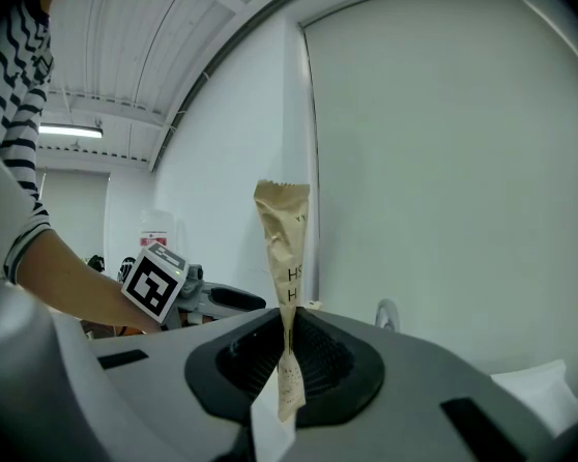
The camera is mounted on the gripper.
Input: Is the point at [153, 194] less than 100 cm away from where the picture was taken?
Output: No
Input: Please tell me the depth of the paper-wrapped brush located at [283, 243] as seen from the camera. (in centimeters) Roughly is fine. Reply in plain English.
Output: In this image, the depth of the paper-wrapped brush located at [283, 243] is roughly 9 cm.
Input: Can you see whether the point at [429, 255] or the point at [348, 213] is farther from the camera? Reply in plain English.
Output: Ranking the point at [429, 255] and the point at [348, 213] by depth, the farther comes out as the point at [348, 213].
Input: Is the point at [312, 229] nearer the camera than the point at [254, 327], or is it the reverse? Reply in plain English.
Output: Of the point at [312, 229] and the point at [254, 327], the one in front from the camera's view is the point at [254, 327].
